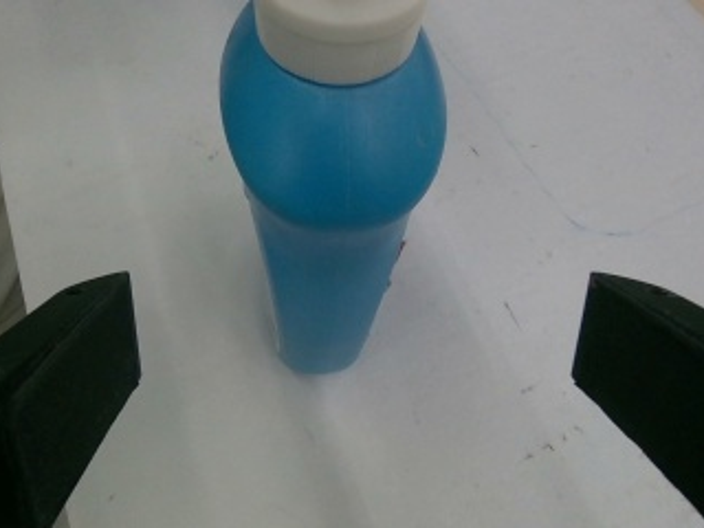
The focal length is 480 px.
* **viewer distance to the spot at [339, 445]:** 22.9 centimetres
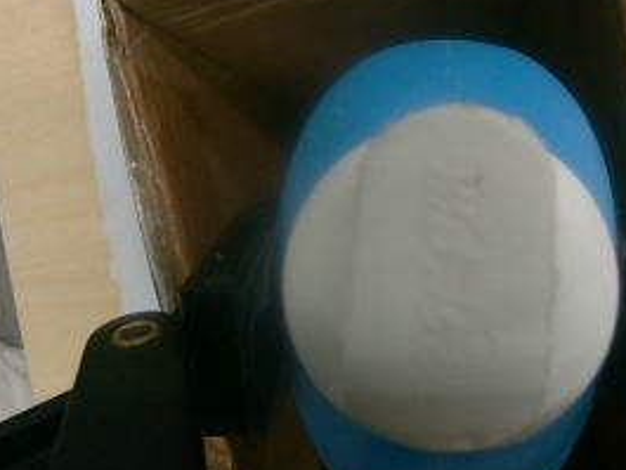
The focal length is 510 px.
* **viewer distance to the spot at [421, 22]:** 13.8 centimetres
